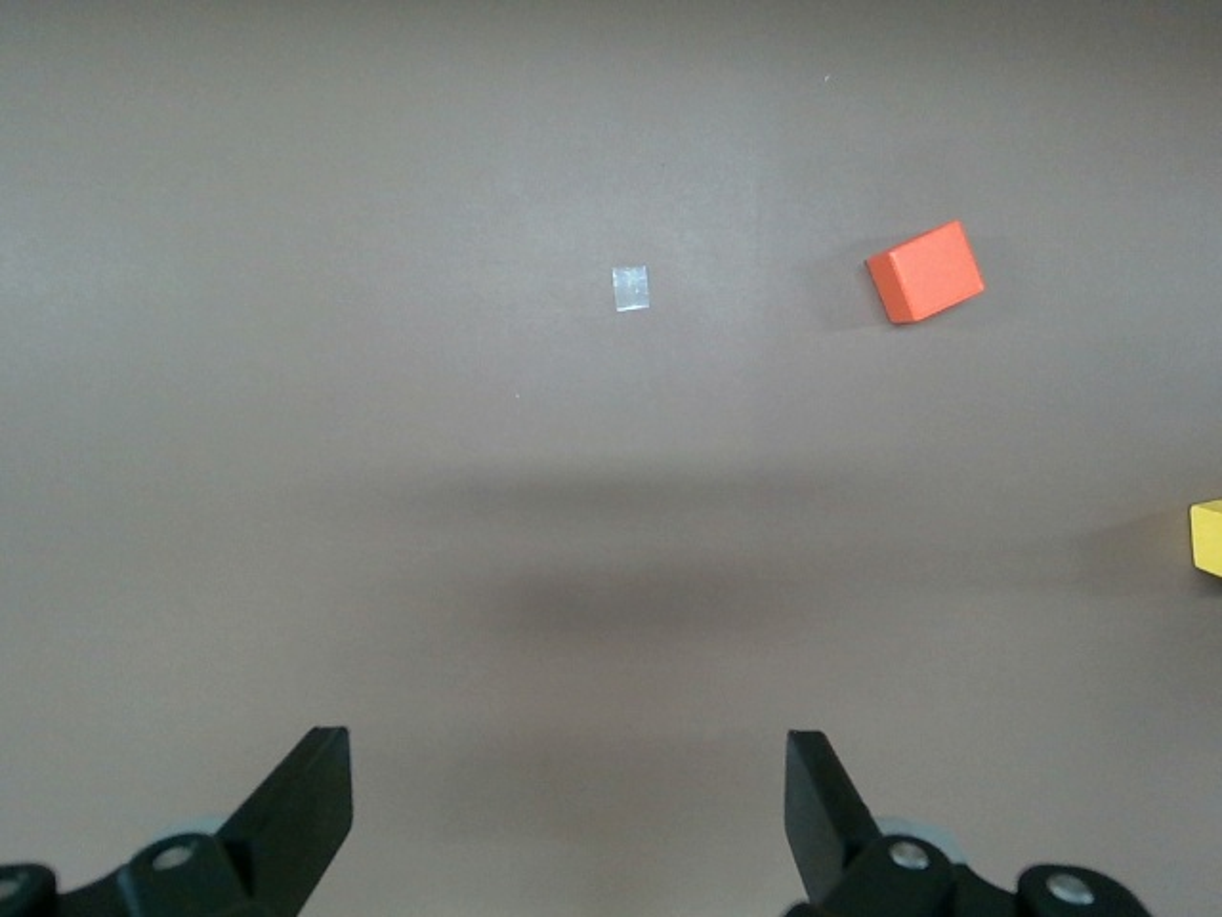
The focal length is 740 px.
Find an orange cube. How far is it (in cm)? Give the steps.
Location: (927, 276)
Edges: (911, 238), (942, 310)
Size in the image = sqrt((942 - 911)**2 + (310 - 238)**2) = 78 px
True size ~ 5.1 cm
Depth = focal length * true size / size in the image = 740 * 5.1 / 78 = 48.4 cm
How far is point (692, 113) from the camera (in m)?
0.510
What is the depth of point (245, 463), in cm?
55.6
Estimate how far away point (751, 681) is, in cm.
57.4
